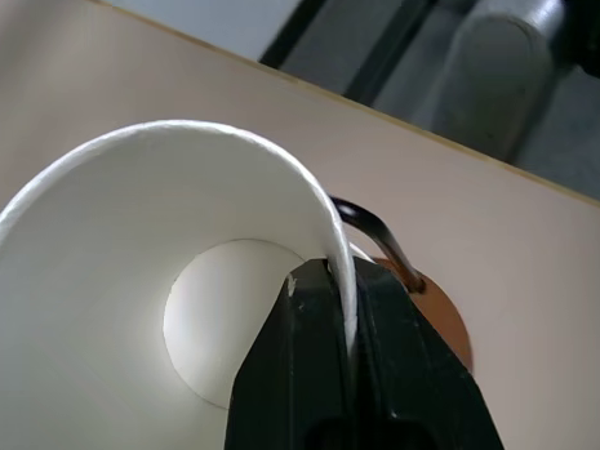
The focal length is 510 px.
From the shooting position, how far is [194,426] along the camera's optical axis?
133 mm

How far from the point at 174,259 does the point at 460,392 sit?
3.82 inches

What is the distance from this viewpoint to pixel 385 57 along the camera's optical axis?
37.85 inches

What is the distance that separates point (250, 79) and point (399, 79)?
669 mm

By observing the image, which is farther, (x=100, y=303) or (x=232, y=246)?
(x=232, y=246)

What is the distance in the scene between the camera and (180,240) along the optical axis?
137 millimetres

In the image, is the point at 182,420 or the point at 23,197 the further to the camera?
the point at 182,420

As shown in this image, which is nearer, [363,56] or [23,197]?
[23,197]

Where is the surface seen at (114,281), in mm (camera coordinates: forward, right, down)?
(125, -47, 14)

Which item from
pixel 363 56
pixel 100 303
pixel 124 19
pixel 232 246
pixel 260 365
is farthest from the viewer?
pixel 363 56

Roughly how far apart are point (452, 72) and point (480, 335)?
28.5cm

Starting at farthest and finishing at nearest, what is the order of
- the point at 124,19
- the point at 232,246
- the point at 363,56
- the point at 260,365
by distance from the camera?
the point at 363,56
the point at 124,19
the point at 232,246
the point at 260,365

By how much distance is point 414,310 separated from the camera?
0.072m

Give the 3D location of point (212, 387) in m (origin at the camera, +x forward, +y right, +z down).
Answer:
(0.143, -0.025, 0.046)

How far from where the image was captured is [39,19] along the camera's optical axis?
425mm

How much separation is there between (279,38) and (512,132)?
0.595 m

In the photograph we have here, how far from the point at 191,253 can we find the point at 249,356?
81mm

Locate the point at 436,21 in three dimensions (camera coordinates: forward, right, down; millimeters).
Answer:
(947, 250, -374)

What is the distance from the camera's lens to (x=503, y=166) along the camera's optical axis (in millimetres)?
264

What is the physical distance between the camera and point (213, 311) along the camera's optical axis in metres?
0.145

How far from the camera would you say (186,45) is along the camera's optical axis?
363mm

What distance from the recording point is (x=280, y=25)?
96.1cm

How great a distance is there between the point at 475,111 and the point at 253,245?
40.3 centimetres
